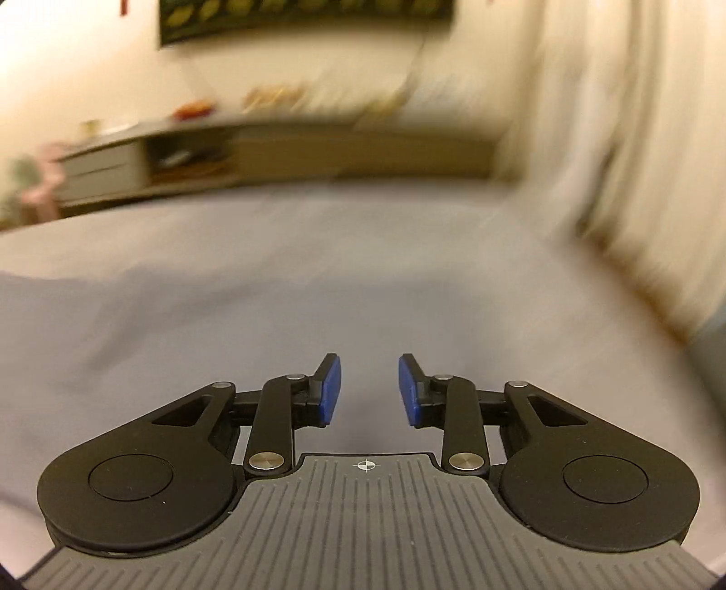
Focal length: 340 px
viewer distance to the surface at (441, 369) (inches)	9.5
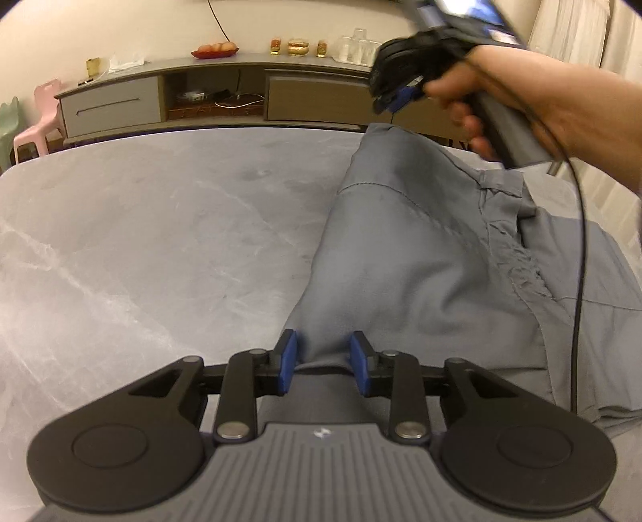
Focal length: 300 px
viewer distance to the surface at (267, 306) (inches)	8.0
